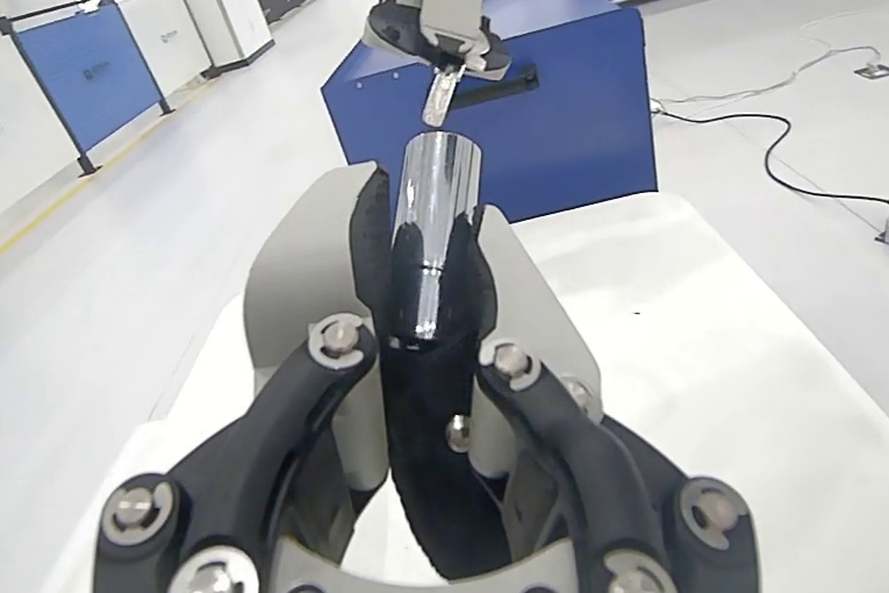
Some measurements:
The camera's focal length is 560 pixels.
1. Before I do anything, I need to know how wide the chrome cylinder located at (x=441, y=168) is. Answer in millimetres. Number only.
16
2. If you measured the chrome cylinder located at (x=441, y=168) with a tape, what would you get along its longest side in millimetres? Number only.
49
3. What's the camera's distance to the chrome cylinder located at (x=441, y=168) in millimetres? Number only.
130
